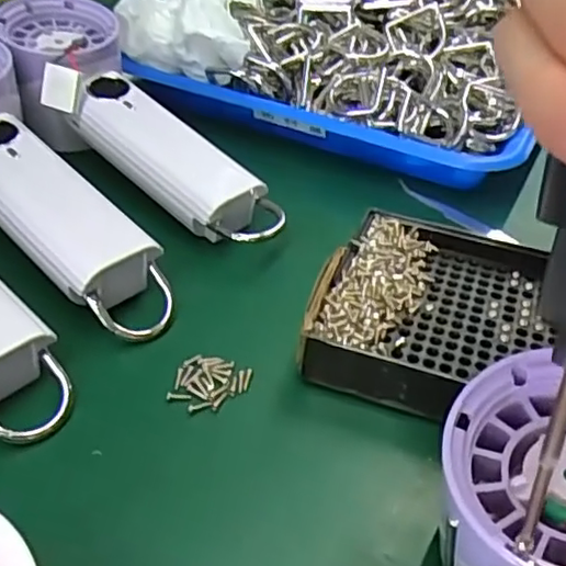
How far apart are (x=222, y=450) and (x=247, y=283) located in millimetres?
94

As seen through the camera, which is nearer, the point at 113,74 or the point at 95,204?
the point at 95,204

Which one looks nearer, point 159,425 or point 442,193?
point 159,425

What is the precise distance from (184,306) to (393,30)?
8.55 inches

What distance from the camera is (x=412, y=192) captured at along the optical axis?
358 mm

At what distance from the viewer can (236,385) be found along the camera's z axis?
253 millimetres

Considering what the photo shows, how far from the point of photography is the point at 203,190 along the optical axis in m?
0.306

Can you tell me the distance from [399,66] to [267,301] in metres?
0.179

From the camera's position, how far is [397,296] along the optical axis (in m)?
0.270

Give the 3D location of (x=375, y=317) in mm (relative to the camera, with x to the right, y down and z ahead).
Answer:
(35, 13, 258)

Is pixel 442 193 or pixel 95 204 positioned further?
pixel 442 193

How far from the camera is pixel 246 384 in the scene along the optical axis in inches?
9.99

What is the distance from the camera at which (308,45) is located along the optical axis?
1.336 ft

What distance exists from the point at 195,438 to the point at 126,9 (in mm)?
269

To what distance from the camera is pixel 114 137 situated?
330 mm

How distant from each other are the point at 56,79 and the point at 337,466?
0.228 m

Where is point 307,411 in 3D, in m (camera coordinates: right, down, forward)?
(0.009, 0.046, 0.248)

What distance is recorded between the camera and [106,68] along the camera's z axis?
35.4 cm

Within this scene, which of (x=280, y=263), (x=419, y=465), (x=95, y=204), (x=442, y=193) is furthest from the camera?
(x=442, y=193)

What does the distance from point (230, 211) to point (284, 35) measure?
150 mm

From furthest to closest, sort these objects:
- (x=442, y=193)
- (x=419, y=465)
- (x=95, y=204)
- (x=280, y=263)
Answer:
(x=442, y=193) > (x=280, y=263) > (x=95, y=204) > (x=419, y=465)

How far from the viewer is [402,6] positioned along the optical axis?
1.343ft

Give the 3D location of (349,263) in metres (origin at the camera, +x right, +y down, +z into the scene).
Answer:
(0.026, -0.008, 0.273)
